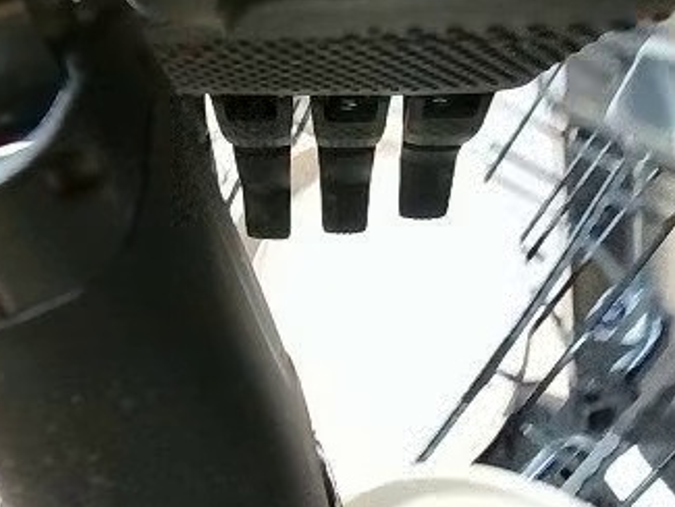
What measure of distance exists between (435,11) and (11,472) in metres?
0.06

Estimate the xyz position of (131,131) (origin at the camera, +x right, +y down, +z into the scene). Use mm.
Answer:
(-16, -9, 50)

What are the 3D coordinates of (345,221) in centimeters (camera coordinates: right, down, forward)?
(0.2, -0.8, 16.7)

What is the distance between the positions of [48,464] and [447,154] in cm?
11.8

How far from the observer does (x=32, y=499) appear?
0.190 feet

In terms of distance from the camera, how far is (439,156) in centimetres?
15.3

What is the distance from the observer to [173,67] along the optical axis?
3.10 inches

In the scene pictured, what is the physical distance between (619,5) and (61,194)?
0.155ft

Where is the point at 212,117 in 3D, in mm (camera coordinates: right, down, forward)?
(-28, -30, 145)

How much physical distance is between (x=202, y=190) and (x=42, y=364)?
21mm

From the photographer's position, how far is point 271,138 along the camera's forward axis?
0.452 ft

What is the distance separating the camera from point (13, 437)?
0.176ft

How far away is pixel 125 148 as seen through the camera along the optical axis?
0.05m

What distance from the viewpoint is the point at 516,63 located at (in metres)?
0.08

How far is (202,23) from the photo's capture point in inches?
2.24

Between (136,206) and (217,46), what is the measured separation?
0.099 ft

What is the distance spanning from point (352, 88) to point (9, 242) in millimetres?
54

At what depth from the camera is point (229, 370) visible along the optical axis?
6.0 centimetres
